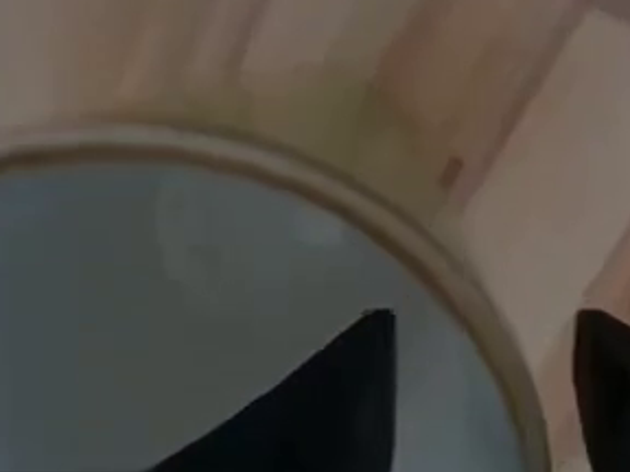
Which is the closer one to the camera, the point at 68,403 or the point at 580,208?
the point at 580,208

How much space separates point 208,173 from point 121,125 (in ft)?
0.089

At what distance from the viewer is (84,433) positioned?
0.220m

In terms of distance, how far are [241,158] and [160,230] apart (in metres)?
0.029

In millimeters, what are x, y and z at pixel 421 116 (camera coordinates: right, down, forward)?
(28, -32, 186)

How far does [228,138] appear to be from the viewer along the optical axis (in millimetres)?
194

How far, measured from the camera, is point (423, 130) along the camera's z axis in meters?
0.187

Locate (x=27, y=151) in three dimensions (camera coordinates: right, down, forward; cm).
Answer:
(-7.4, -2.2, 20.0)

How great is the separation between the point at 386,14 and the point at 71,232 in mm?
101

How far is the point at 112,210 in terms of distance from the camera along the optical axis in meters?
0.197

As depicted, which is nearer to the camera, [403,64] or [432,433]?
[403,64]

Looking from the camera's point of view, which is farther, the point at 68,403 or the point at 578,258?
the point at 68,403

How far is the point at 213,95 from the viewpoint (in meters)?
0.191

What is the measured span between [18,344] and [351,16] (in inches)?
5.07

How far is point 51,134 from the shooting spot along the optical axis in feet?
0.658

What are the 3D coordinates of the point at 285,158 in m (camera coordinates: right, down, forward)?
(-0.007, -0.021, 0.193)

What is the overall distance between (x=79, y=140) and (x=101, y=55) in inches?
0.91

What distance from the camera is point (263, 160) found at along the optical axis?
0.192 metres

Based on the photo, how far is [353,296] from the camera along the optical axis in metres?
0.198

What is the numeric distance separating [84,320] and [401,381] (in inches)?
3.55

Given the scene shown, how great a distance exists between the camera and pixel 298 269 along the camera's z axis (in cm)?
19.7
